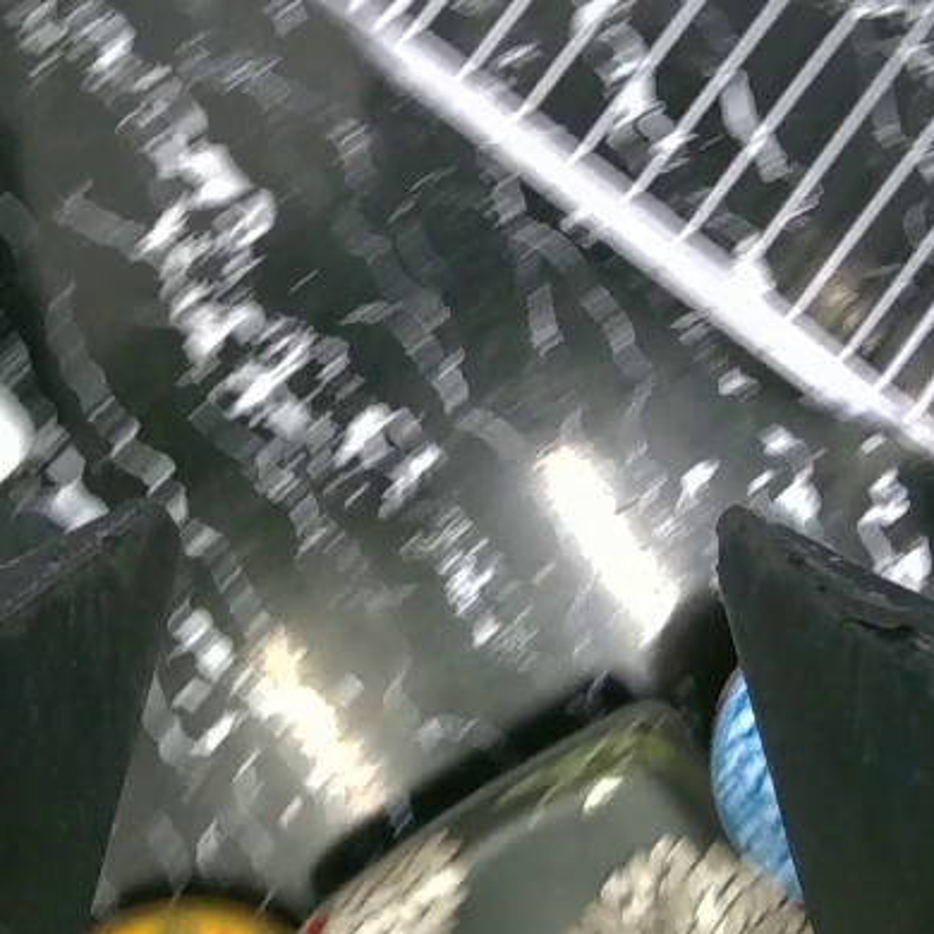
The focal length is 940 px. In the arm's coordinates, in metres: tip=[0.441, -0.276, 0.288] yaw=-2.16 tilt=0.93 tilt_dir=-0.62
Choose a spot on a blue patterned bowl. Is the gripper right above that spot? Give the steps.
Blue patterned bowl: at (738, 765)
Where the gripper would land: (426, 470)
Offset right in the picture ≈ 0.125 m
Offset up in the picture ≈ -0.113 m
Picture right, in the arm's axes = (cos(yaw), sin(yaw)) = (cos(-2.16), sin(-2.16)) = (-0.556, -0.831)
Picture up, in the arm's axes = (-sin(yaw), cos(yaw)) = (0.831, -0.556)
Move = offset right × picture right + offset up × picture up = 0.125 × (-0.556, -0.831) + (-0.113) × (0.831, -0.556) = (-0.163, -0.041) m
Target = tip + move = (0.441, -0.276) + (-0.163, -0.041) = (0.278, -0.317) m
Length of the move = √((-0.163)² + (-0.041)²) = 0.168 m
Lined up (within 0.02 m)? 0.168 ≥ 0.02, so no
